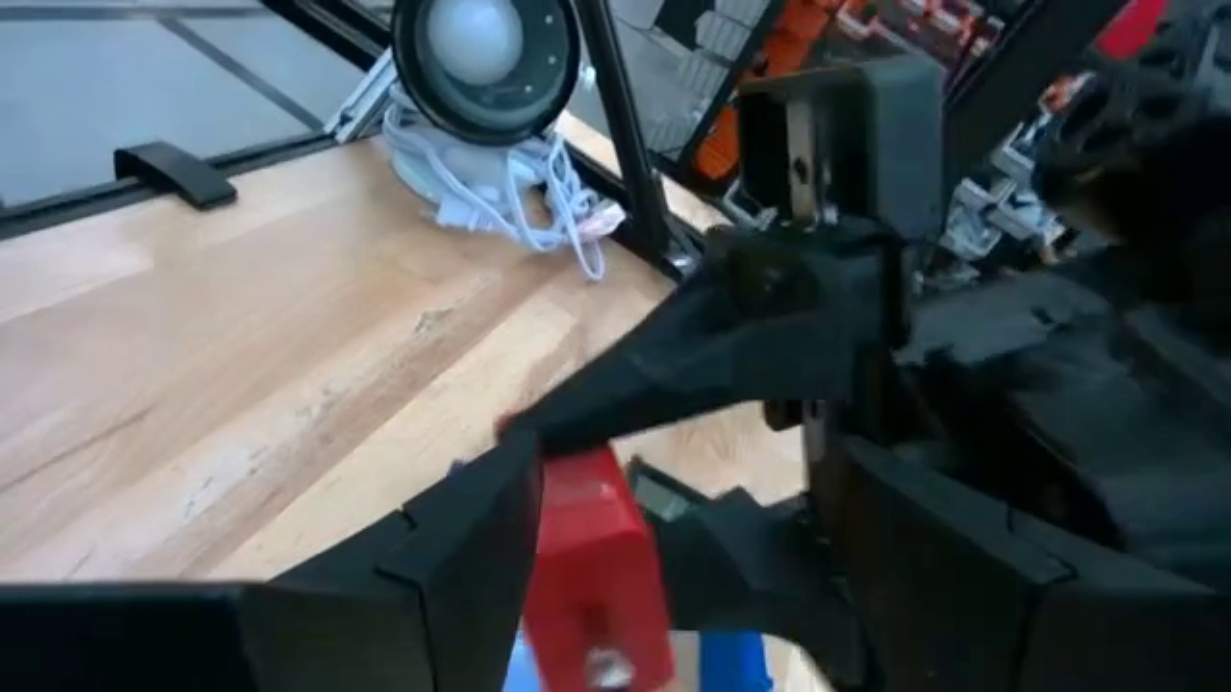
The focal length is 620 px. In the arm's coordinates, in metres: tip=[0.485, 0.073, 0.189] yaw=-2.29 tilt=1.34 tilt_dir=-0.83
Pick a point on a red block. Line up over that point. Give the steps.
Red block: pixel (597, 604)
Where the gripper would land: (633, 507)
Offset right in the picture ≈ -0.001 m
Offset up in the picture ≈ -0.013 m
Picture right, in the arm's axes = (cos(yaw), sin(yaw)) = (cos(-2.29), sin(-2.29)) = (-0.659, -0.752)
Picture up, in the arm's axes = (-sin(yaw), cos(yaw)) = (0.752, -0.659)
Move = offset right · picture right + offset up · picture up = -0.001 · (-0.659, -0.752) + (-0.013) · (0.752, -0.659) = (-0.009, 0.009) m
Target = tip + move = (0.485, 0.073) + (-0.009, 0.009) = (0.476, 0.082) m
Distance to move = √((-0.009)² + 0.009²) = 0.013 m
Lined up to begin with (within 0.02 m)? 0.013 < 0.02, so yes
